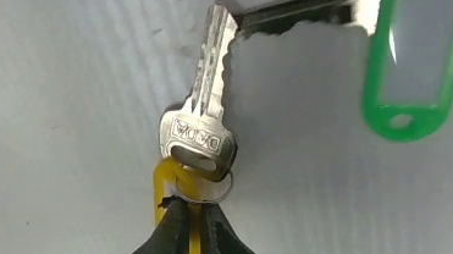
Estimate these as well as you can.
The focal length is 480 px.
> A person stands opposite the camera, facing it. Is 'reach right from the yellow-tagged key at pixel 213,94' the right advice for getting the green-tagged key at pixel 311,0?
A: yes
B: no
B
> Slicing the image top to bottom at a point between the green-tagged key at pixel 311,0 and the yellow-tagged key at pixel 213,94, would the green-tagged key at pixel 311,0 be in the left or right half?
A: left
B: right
B
